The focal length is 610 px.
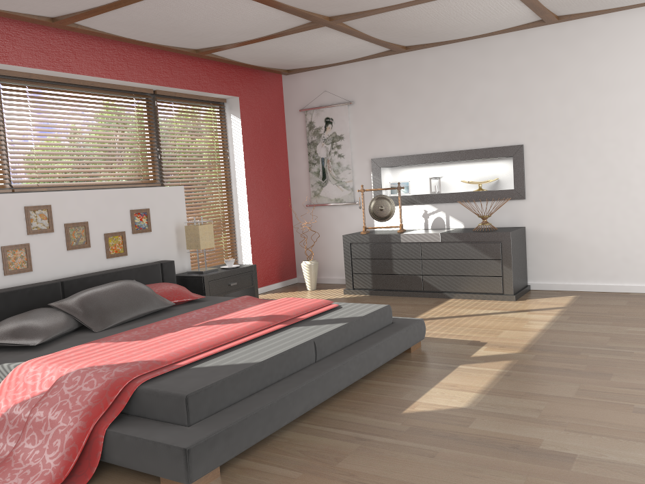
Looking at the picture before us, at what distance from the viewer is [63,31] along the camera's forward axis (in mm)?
4648

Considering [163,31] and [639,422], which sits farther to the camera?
[163,31]

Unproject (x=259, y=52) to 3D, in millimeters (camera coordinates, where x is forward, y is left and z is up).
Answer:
(5467, 562, 1706)

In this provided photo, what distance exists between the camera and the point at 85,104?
5076mm

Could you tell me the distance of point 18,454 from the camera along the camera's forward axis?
2530 millimetres

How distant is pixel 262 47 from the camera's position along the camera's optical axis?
5319mm

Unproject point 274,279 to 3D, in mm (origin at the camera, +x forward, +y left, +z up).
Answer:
(6832, 542, -427)

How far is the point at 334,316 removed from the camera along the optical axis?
370 cm

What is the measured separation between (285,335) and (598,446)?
160cm

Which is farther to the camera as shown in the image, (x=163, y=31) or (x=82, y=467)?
(x=163, y=31)

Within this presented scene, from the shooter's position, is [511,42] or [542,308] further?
[511,42]

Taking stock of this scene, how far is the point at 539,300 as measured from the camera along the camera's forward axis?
5.22 meters

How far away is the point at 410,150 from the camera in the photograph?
6.25m

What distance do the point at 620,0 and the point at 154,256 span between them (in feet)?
13.8

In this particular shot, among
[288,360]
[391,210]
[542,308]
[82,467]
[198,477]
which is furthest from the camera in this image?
[391,210]

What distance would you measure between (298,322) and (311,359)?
48 centimetres

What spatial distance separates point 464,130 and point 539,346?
8.95 feet

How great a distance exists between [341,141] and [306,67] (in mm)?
866

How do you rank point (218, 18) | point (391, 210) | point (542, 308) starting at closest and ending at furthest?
point (218, 18) < point (542, 308) < point (391, 210)

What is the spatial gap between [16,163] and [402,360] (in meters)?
3.14

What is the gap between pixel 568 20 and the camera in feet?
16.8

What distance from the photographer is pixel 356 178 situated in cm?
663

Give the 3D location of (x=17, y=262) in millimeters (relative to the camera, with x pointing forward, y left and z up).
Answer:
(4216, 2106, -144)
